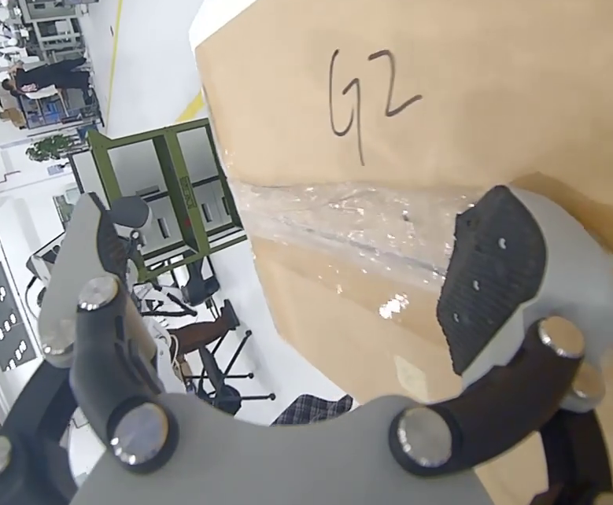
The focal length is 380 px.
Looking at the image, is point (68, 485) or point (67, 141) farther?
point (67, 141)

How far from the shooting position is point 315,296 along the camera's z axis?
232 millimetres

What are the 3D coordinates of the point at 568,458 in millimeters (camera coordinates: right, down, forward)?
(49, 39, 76)

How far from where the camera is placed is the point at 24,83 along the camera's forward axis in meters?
4.003

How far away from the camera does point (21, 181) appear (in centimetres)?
521.2

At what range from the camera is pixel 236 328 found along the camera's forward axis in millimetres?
3668

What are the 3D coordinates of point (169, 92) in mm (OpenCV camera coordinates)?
(-1067, -1192, 2660)

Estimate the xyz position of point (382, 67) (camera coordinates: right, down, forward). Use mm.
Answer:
(23, -57, 109)

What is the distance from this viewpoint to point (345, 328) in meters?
0.217

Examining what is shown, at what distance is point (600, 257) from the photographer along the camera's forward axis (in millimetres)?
76

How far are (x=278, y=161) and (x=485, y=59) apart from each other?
12.5 centimetres

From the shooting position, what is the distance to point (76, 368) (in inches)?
2.92

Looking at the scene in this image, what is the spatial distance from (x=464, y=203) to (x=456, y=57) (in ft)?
0.138

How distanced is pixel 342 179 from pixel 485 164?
6.6cm

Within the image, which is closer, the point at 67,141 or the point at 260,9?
the point at 260,9

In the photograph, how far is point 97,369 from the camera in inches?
2.87

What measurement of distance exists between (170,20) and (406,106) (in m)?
2.669

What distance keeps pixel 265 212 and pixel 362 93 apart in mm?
123

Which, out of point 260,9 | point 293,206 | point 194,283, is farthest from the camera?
point 194,283

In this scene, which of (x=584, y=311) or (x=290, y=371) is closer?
(x=584, y=311)

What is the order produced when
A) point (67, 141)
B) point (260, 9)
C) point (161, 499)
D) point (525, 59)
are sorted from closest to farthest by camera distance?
point (161, 499)
point (525, 59)
point (260, 9)
point (67, 141)

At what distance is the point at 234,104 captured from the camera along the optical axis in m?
0.208

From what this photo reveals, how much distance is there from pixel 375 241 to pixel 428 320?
36mm
